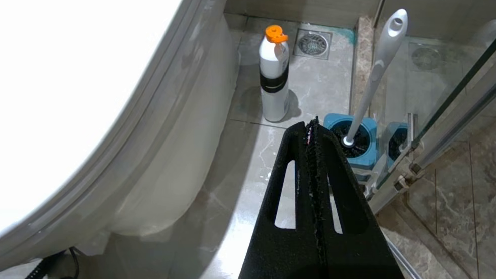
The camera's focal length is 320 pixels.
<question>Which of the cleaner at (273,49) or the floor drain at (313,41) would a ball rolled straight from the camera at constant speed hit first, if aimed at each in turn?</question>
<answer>the cleaner</answer>
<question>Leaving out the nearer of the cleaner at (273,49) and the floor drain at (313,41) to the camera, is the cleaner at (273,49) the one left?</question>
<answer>no</answer>
